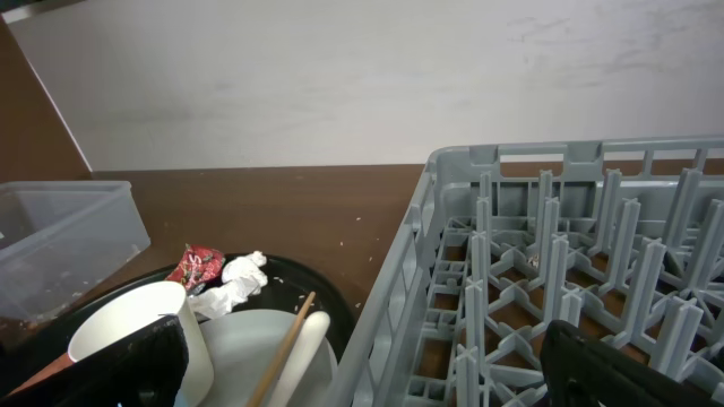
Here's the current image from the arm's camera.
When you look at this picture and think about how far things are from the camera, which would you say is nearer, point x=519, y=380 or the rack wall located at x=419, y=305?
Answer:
point x=519, y=380
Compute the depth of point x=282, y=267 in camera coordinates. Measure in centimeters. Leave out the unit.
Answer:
40.1
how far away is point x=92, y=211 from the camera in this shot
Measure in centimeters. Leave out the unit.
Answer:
44.6
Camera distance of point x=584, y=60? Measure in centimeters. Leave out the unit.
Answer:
49.0
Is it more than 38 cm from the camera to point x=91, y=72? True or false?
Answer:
true
